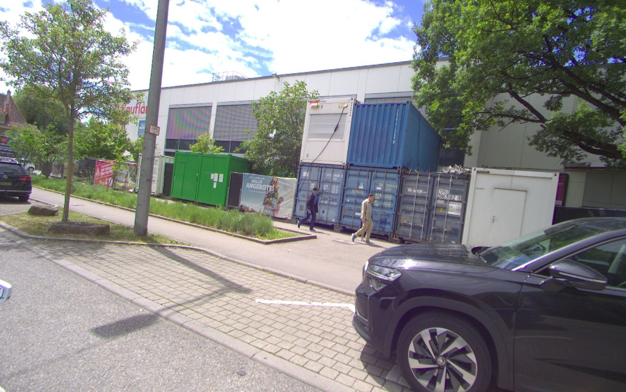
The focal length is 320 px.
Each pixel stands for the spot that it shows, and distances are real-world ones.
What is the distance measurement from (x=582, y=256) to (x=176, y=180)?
20479mm

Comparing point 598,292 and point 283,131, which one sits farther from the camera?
point 283,131

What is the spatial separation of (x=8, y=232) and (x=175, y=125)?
31057 mm

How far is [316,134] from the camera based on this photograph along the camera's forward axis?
579 inches

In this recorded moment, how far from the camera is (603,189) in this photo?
18.6 meters

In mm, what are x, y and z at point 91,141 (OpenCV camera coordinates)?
(-22466, -6114, 32388)

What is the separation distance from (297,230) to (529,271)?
10503mm

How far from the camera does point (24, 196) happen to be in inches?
477

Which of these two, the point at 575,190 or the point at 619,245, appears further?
the point at 575,190

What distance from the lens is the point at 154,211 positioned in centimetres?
1207

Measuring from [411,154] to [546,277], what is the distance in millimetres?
11607

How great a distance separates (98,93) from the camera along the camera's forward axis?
8290 millimetres

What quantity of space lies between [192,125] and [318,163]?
79.7 feet

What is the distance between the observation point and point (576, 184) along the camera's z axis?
19234mm

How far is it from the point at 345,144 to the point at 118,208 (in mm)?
9543

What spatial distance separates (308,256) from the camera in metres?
7.77

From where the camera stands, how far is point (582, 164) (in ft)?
62.0

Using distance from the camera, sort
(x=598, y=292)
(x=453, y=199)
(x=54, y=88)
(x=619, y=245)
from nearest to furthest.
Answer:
(x=598, y=292)
(x=619, y=245)
(x=54, y=88)
(x=453, y=199)

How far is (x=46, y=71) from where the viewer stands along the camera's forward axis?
24.5ft

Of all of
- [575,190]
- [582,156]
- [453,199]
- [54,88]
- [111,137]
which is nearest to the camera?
[54,88]

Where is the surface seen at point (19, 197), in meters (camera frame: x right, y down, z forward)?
(-10.82, -0.25, 11.80)

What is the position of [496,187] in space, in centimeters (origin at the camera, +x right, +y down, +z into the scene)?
(610, -57, 1076)

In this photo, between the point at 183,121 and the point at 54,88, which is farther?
the point at 183,121
